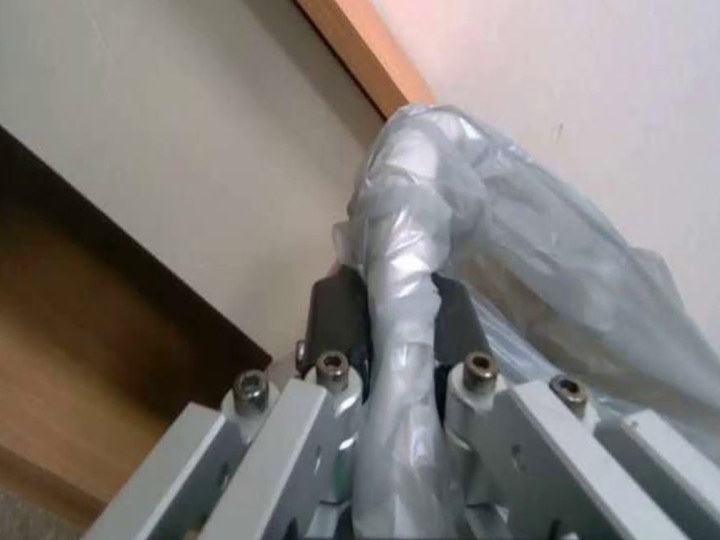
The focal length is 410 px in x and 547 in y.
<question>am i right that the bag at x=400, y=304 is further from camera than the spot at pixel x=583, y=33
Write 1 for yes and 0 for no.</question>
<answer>0</answer>
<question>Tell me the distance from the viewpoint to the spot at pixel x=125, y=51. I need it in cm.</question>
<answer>19.7 centimetres.</answer>
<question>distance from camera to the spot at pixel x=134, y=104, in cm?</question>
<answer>Somewhere near 20.8 centimetres.</answer>
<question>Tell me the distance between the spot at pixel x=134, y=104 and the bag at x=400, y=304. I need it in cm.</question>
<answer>Approximately 17.7 centimetres.</answer>
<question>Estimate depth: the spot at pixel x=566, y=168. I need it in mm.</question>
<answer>I'd say 592 millimetres.</answer>
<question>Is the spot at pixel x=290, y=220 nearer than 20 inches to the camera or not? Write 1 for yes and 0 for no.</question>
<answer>1</answer>
